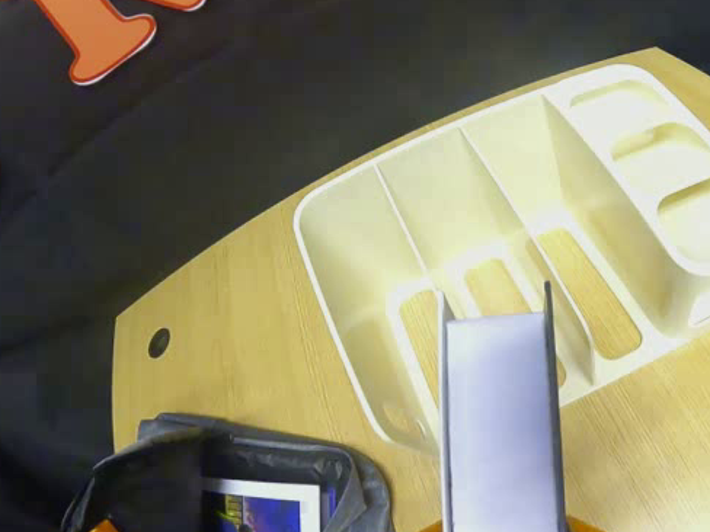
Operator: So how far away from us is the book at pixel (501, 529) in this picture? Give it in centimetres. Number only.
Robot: 10.1
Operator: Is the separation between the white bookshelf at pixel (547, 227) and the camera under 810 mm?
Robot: yes
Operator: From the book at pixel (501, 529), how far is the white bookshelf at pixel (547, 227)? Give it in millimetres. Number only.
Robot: 427
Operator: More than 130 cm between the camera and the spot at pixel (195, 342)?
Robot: no
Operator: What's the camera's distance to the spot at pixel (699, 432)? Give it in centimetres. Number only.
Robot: 28.1
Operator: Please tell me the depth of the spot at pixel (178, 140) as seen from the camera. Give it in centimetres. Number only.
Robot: 57.2
